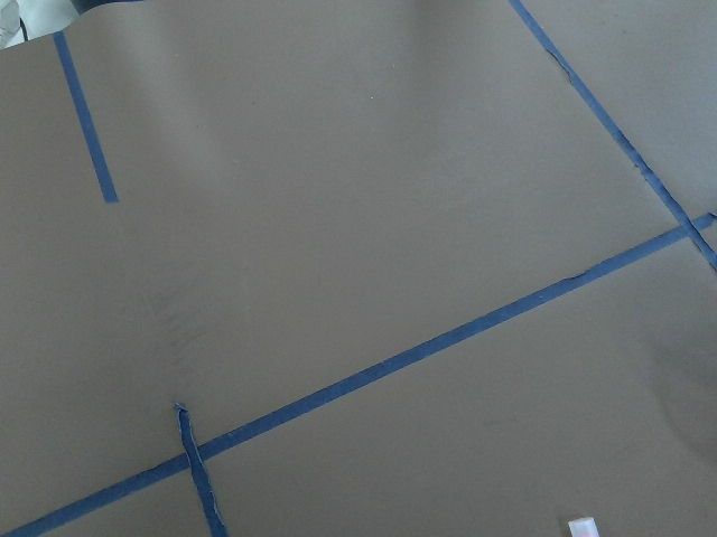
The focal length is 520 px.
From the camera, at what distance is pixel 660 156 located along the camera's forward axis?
0.426 metres

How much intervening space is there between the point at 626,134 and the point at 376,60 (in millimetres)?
221

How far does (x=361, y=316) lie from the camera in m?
0.377

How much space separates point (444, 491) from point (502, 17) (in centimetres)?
41.0

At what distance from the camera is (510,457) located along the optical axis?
342 mm

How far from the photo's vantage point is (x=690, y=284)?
1.265ft

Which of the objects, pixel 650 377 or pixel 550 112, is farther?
pixel 550 112

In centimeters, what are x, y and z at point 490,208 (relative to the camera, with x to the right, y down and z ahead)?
(10.3, -4.9, 40.8)

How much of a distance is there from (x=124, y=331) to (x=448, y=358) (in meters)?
0.231

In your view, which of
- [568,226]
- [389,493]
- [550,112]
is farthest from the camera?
[550,112]

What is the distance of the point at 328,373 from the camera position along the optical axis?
1.187ft

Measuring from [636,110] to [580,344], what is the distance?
8.57 inches

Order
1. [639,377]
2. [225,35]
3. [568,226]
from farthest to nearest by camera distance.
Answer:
1. [225,35]
2. [568,226]
3. [639,377]

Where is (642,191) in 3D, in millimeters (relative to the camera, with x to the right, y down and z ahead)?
(225, -64, 414)

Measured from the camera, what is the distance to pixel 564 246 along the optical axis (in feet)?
1.302

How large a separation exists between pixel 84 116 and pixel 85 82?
37 millimetres

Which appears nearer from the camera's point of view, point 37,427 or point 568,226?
point 37,427

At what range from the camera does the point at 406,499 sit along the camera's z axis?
0.333m

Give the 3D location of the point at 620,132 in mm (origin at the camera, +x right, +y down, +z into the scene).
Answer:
(218, -116, 434)

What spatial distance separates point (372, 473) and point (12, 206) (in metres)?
0.342

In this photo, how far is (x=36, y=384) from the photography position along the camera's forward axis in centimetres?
35.8

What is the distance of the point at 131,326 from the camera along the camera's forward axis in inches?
14.71
